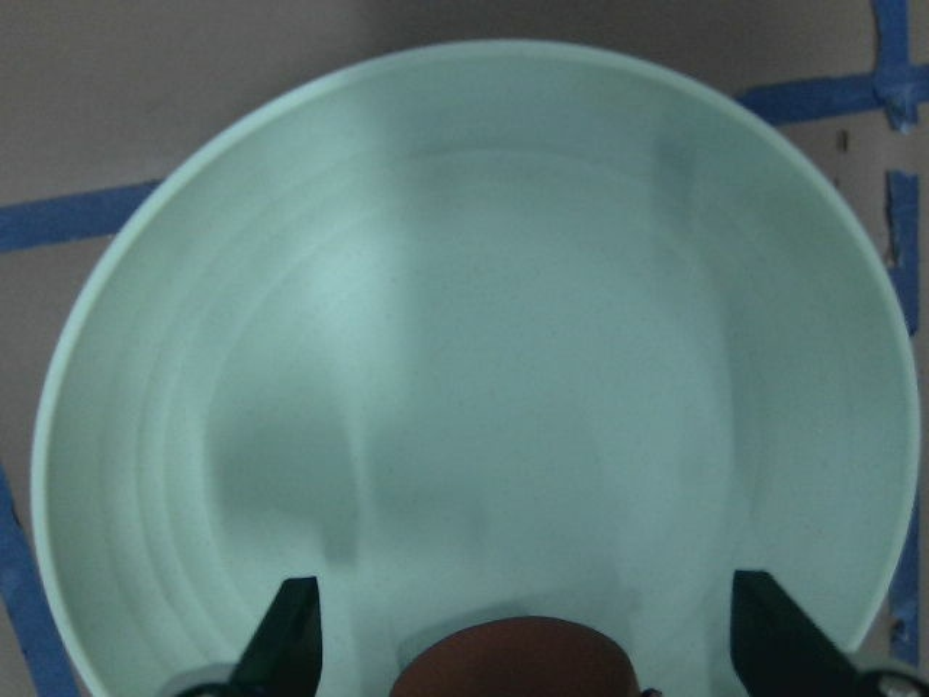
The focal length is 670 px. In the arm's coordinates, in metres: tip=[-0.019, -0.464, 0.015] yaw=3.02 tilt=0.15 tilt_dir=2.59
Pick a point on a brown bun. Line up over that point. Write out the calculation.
Brown bun: pixel (514, 664)
Going straight down, the gripper lands at: (505, 553)
Error right in the picture ≈ 0.000 m
Error up in the picture ≈ -0.021 m
Picture right, in the arm's axes = (cos(yaw), sin(yaw)) = (cos(3.02), sin(3.02)) = (-0.993, 0.121)
Picture up, in the arm's axes = (-sin(yaw), cos(yaw)) = (-0.121, -0.993)
Move = error right * picture right + error up * picture up = 0.000 * (-0.993, 0.121) + (-0.021) * (-0.121, -0.993) = (0.003, 0.021) m
Goal = tip + move = (-0.019, -0.464) + (0.003, 0.021) = (-0.016, -0.443) m
Distance to move = sqrt(0.003^2 + 0.021^2) = 0.021 m
Lined up before the move (within 0.02 m)? 0.021 >= 0.02, so no
